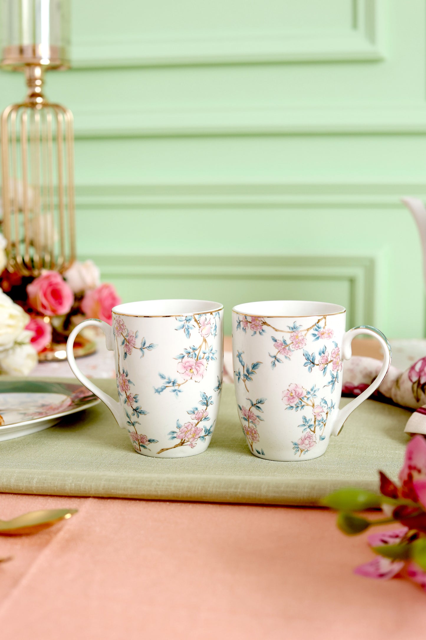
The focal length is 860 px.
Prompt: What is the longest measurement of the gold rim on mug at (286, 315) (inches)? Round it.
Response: 3 inches

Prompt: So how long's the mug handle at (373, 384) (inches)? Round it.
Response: 3 inches

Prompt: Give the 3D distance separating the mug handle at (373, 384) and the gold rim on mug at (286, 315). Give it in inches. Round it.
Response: 3 inches

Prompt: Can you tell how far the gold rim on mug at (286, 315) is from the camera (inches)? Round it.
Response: 24 inches

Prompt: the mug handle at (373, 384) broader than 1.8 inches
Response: no

